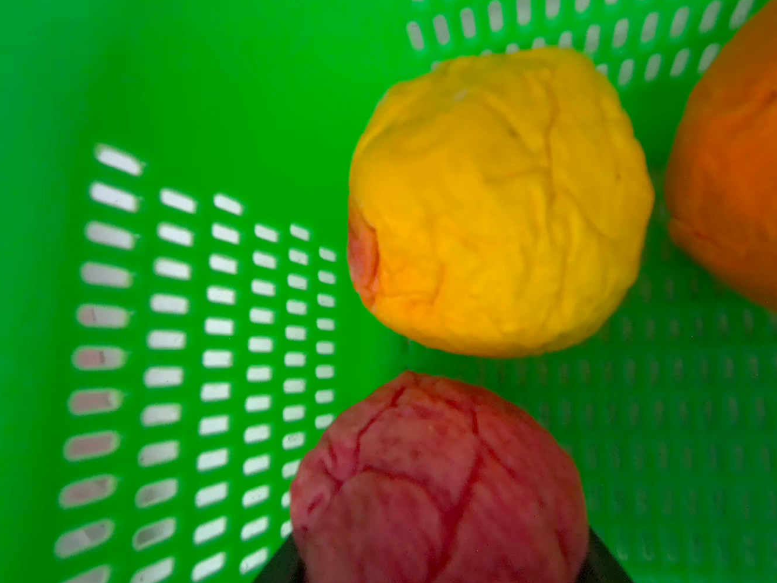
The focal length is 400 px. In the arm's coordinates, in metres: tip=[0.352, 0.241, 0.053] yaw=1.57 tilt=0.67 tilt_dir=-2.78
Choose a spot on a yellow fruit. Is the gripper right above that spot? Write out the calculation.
Yellow fruit: at (496, 204)
Where the gripper would land: (439, 532)
Offset right in the image ≈ 0.020 m
Offset up in the image ≈ 0.062 m
Image right, in the arm's axes = (cos(yaw), sin(yaw)) = (cos(1.57), sin(1.57)) = (0.001, 1.000)
Image up, in the arm's axes = (-sin(yaw), cos(yaw)) = (-1.000, 0.001)
Move = offset right × image right + offset up × image up = 0.020 × (0.001, 1.000) + 0.062 × (-1.000, 0.001) = (-0.062, 0.020) m
Target = tip + move = (0.352, 0.241) + (-0.062, 0.020) = (0.290, 0.261) m
Length of the move = √((-0.062)² + 0.020²) = 0.065 m
Lined up (within 0.02 m)? 0.065 ≥ 0.02, so no
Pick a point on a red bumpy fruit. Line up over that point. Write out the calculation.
Red bumpy fruit: at (431, 478)
Where the gripper would land: (439, 532)
Offset right in the image ≈ 0.006 m (measured parallel to the ground, though from here the point appears left of the landing spot)
Offset up in the image ≈ 0.018 m
Image right, in the arm's axes = (cos(yaw), sin(yaw)) = (cos(1.57), sin(1.57)) = (0.001, 1.000)
Image up, in the arm's axes = (-sin(yaw), cos(yaw)) = (-1.000, 0.001)
Move = offset right × image right + offset up × image up = 0.006 × (0.001, 1.000) + 0.018 × (-1.000, 0.001) = (-0.018, 0.006) m
Target = tip + move = (0.352, 0.241) + (-0.018, 0.006) = (0.334, 0.247) m
Length of the move = √((-0.018)² + 0.006²) = 0.019 m
Already lined up (within 0.02 m)? 0.019 < 0.02, so yes
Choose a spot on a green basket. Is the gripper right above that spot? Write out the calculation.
Green basket: at (4, 204)
Where the gripper would land: (439, 532)
Offset right in the image ≈ -0.057 m
Offset up in the image ≈ 0.061 m
Image right, in the arm's axes = (cos(yaw), sin(yaw)) = (cos(1.57), sin(1.57)) = (0.001, 1.000)
Image up, in the arm's axes = (-sin(yaw), cos(yaw)) = (-1.000, 0.001)
Move = offset right × image right + offset up × image up = -0.057 × (0.001, 1.000) + 0.061 × (-1.000, 0.001) = (-0.061, -0.057) m
Target = tip + move = (0.352, 0.241) + (-0.061, -0.057) = (0.291, 0.184) m
Length of the move = √((-0.061)² + (-0.057)²) = 0.083 m
Lined up (within 0.02 m)? 0.083 ≥ 0.02, so no
